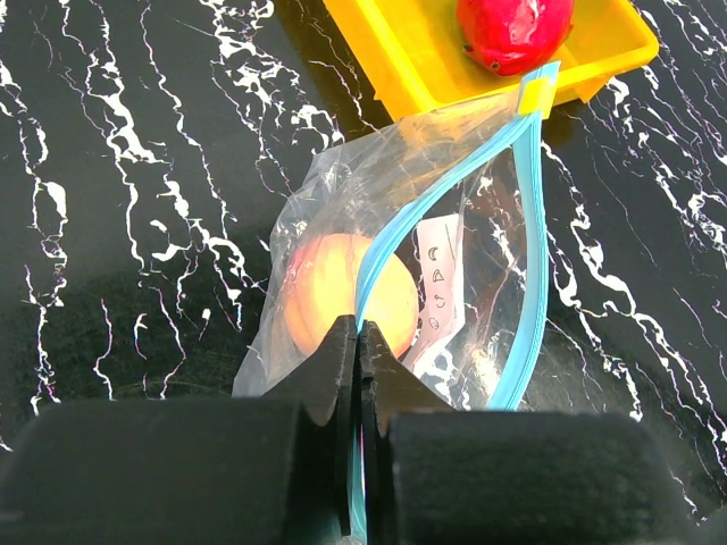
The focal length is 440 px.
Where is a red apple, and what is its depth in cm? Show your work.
Position in the image: (514, 36)
Edges: (466, 38), (566, 38)
Apparent span = 566 - 466 = 100 px
Physical span ≈ 7.8 cm
Depth = focal length × physical span / apparent span = 440 × 7.8 / 100 = 34.3 cm
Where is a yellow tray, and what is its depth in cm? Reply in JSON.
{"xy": [415, 31], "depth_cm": 39.5}
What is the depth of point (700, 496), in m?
0.311
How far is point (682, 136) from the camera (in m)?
0.436
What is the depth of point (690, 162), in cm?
42.6
